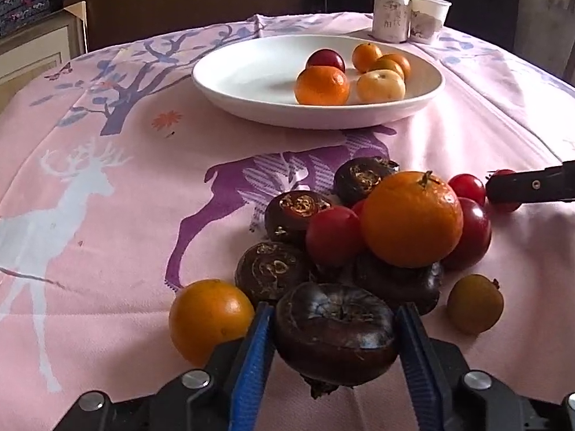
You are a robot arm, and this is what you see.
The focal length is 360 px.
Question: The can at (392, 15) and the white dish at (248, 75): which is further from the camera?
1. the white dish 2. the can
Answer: 2

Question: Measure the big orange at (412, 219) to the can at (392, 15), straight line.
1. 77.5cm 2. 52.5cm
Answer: 2

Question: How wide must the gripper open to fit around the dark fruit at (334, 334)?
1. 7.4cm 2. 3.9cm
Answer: 2

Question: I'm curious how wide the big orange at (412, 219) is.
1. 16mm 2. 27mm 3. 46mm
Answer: 3

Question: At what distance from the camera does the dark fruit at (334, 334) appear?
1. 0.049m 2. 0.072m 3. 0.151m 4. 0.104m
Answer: 4

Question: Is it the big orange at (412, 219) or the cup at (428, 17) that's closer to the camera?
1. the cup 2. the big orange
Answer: 2

